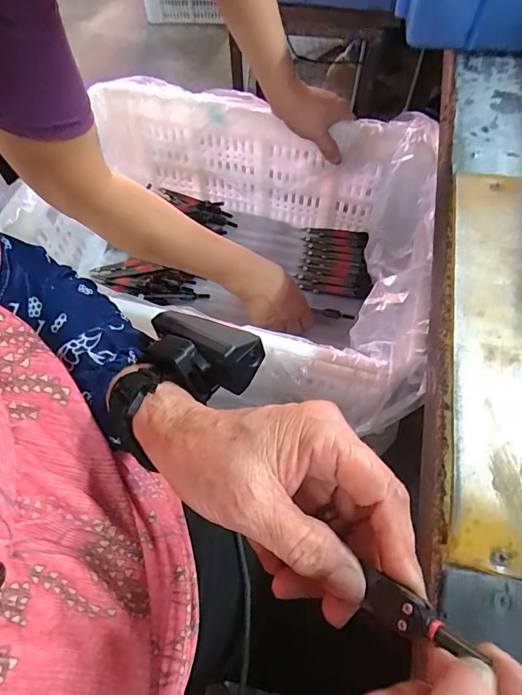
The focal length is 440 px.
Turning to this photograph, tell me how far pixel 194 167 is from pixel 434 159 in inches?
14.11

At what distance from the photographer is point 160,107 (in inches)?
23.98

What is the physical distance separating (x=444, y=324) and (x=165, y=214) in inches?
12.47

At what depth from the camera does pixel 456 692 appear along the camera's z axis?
0.411ft

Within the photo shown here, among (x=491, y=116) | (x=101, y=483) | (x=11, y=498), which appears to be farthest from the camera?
(x=491, y=116)

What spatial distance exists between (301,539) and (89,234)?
0.571 m

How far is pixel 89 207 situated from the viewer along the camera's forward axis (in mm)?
429

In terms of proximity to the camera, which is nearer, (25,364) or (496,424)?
(25,364)

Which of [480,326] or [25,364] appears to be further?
[480,326]

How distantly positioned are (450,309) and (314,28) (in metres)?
0.726

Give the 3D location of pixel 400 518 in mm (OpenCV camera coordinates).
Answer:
(53, 65, 166)

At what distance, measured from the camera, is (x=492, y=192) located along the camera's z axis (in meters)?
0.344

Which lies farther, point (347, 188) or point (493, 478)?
point (347, 188)

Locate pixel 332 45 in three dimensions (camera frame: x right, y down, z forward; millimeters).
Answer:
(187, -791, 1185)

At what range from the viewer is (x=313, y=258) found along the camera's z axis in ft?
2.249

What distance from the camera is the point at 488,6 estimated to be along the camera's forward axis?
1.270ft

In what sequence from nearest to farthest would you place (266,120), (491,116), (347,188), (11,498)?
(11,498) < (491,116) < (266,120) < (347,188)

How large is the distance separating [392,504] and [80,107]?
38.2cm

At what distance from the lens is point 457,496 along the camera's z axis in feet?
0.768

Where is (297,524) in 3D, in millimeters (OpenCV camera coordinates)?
(14, 70, 172)

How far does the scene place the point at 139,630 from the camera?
0.795 ft

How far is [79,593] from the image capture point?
0.215 metres

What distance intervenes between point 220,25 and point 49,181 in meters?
1.504
